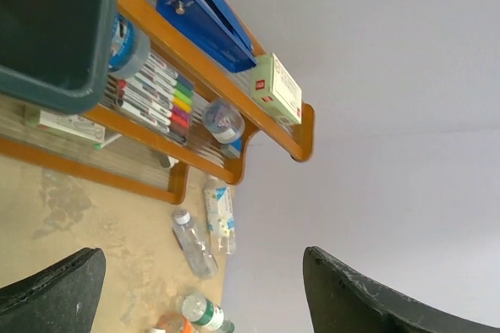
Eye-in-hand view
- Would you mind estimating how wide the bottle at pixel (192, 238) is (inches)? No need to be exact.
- 3 in wide.
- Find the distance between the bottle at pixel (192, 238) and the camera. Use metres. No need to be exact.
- It's about 0.82 m away.
